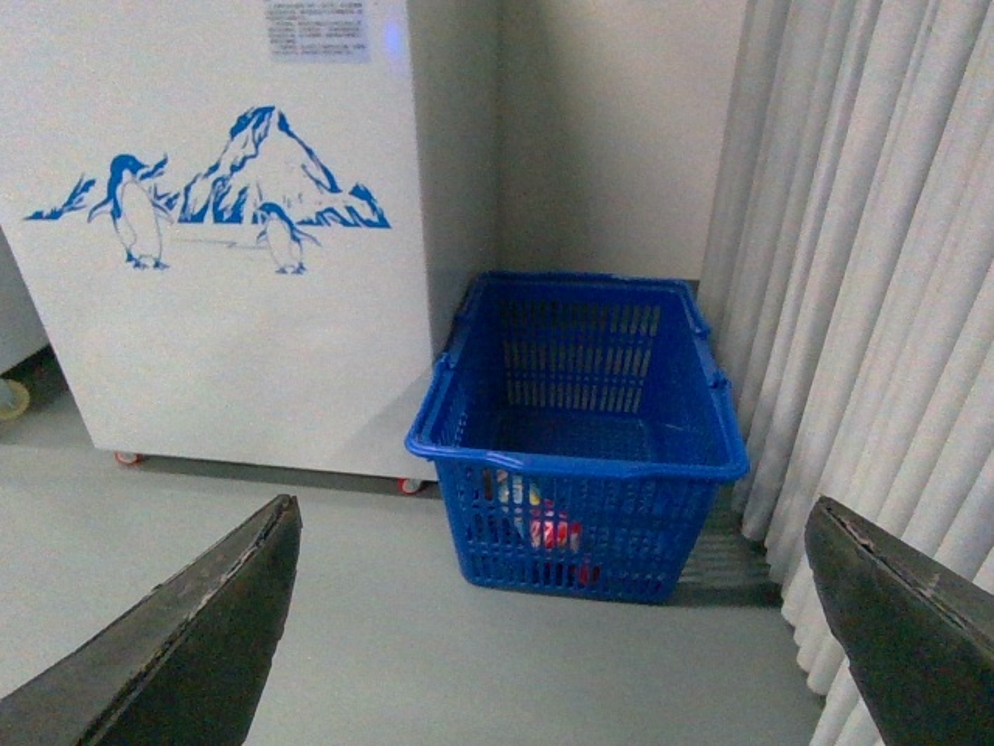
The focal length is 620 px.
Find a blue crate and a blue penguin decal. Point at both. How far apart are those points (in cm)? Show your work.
Blue crate: at (564, 488), depth ≈ 65.6 cm
Blue penguin decal: at (132, 209), depth ≈ 67.9 cm
Offset across the image ≈ 56.4 cm
Depth offset = 67.9 - 65.6 = 2.3 cm
Distance = √(offset across the image² + depth offset²) = √(56.4² + 2.3²) = 56.4 cm
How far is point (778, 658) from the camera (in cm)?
69.3
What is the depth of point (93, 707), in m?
0.060
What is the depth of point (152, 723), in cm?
6.6
